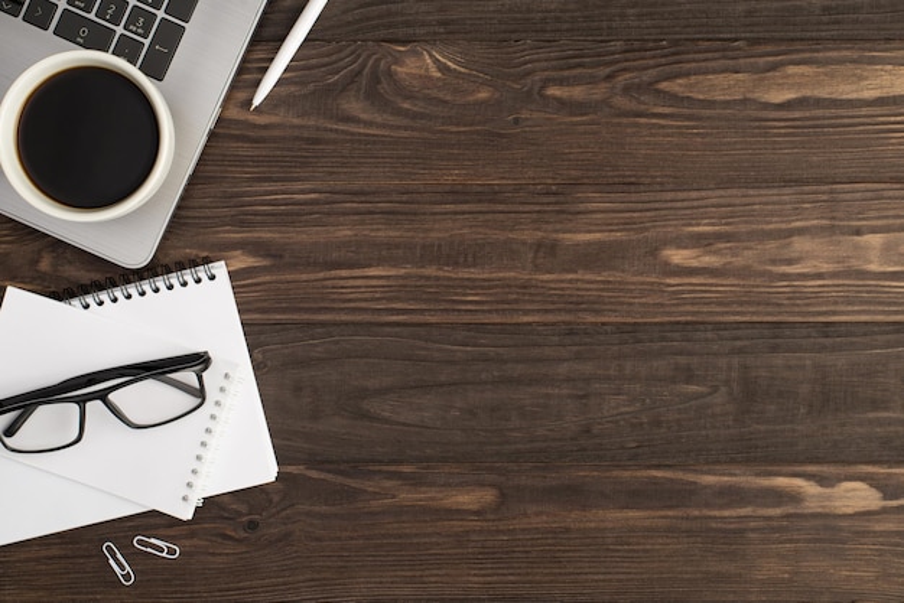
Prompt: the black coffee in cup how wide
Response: 7.9 centimetres

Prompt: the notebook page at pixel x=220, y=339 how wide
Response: 13.2 centimetres

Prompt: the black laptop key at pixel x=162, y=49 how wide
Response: 1.5 centimetres

